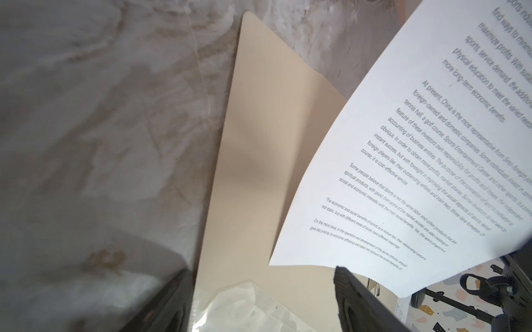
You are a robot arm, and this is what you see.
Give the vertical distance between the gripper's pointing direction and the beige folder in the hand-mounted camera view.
up by 7 centimetres
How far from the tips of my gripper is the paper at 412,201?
16 centimetres
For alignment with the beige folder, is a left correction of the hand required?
no
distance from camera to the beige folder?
12 centimetres
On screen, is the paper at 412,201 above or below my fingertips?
above
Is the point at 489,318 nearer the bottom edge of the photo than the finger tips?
yes
